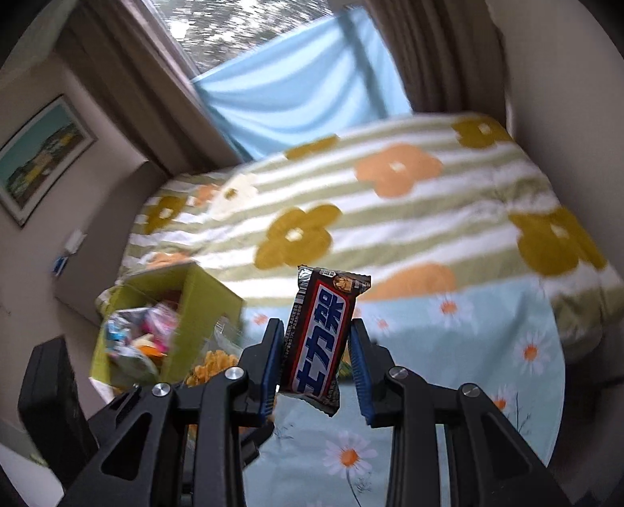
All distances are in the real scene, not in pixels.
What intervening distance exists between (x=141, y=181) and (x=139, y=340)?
140.3cm

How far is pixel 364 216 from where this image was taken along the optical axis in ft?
2.23

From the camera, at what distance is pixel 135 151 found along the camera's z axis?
1.24 meters

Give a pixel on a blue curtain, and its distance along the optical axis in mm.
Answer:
(305, 91), 1113 mm

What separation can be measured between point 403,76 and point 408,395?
3.980ft

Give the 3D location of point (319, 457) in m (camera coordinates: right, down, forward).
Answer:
(0.008, 0.236, 0.212)

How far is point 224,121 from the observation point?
128.7cm

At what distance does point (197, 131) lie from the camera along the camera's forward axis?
4.086ft

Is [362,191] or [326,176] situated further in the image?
[326,176]

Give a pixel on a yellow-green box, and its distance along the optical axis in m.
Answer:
(201,308), 0.298 m

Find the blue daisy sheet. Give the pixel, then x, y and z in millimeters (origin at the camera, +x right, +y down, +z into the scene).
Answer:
[454, 372], at (159, 130, 216)

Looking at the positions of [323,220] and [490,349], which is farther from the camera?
[323,220]

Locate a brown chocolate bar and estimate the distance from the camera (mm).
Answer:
[319,340], 111 mm

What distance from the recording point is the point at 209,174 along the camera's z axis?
4.471 feet

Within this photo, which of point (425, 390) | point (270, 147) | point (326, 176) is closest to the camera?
point (425, 390)

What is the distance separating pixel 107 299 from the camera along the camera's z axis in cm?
88.2

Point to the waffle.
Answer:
[211,362]

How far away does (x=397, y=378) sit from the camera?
7.4 cm

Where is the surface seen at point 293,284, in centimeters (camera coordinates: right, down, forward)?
(-4.9, 8.1, 64.0)

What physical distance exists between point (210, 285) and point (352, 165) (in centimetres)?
69.5

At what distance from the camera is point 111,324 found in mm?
330

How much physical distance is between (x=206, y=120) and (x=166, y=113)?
313 mm
